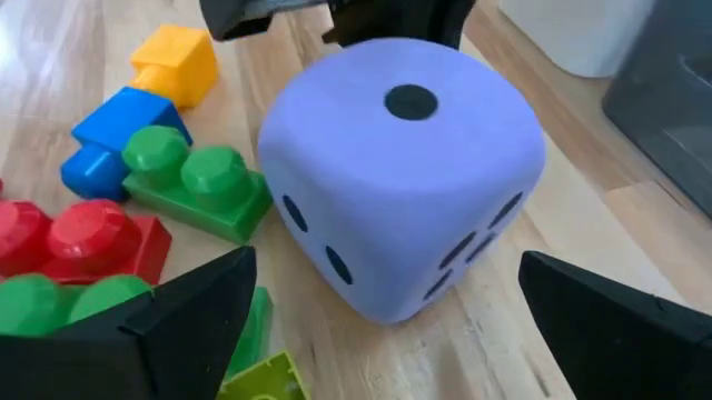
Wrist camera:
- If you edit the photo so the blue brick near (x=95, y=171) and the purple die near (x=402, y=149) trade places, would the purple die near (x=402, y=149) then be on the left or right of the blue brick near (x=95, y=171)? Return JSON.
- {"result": "left"}
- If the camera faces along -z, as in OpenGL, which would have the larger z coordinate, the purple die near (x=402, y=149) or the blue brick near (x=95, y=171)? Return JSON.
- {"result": "the purple die"}
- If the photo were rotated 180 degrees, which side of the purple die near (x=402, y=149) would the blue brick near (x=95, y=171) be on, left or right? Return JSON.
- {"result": "right"}
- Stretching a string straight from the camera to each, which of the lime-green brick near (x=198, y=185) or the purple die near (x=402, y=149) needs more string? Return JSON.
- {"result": "the lime-green brick"}
